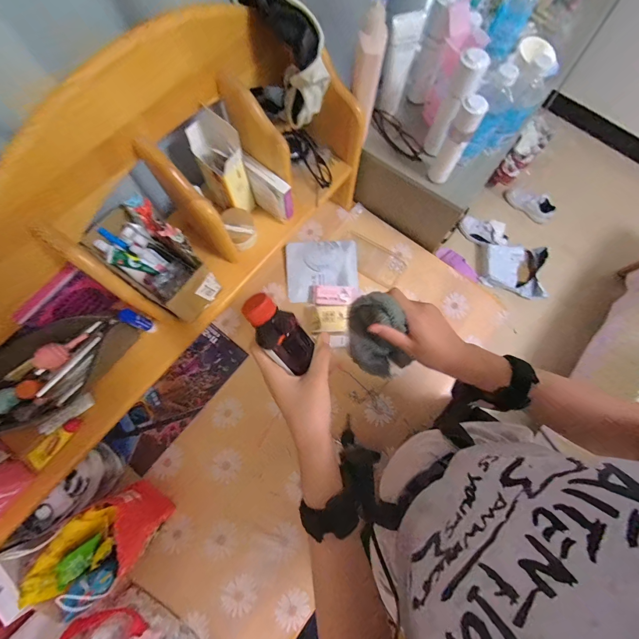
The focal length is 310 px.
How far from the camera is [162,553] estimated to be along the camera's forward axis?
51.6 centimetres

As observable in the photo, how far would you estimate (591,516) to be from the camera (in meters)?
0.19

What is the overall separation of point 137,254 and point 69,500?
392mm

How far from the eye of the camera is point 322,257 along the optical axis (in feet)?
2.21

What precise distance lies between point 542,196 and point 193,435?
5.794 ft

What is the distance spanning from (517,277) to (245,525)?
144.3 cm

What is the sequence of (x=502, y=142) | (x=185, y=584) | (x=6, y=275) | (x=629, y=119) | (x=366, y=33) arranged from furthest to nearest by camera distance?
1. (x=629, y=119)
2. (x=502, y=142)
3. (x=185, y=584)
4. (x=366, y=33)
5. (x=6, y=275)

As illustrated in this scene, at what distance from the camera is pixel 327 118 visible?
1.713 feet

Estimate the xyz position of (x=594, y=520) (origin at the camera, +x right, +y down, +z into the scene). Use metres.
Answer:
(0.168, 0.123, 0.187)

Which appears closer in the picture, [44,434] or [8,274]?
[8,274]

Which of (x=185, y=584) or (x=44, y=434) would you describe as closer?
(x=44, y=434)

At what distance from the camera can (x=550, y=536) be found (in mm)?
195

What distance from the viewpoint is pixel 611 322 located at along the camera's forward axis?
105.6 centimetres

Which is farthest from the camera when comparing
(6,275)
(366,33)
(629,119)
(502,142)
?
(629,119)

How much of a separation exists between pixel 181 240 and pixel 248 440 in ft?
1.26

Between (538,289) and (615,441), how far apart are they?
4.086 feet

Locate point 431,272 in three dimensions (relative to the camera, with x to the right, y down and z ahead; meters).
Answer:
(0.248, -0.104, 0.681)

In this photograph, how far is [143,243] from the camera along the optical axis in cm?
44.4

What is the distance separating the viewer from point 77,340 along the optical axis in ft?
1.49

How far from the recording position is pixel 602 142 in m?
1.63

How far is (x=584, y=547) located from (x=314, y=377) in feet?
0.71

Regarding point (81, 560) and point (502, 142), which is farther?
point (502, 142)

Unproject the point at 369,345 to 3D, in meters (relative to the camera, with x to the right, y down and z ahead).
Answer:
(0.063, 0.032, 0.384)
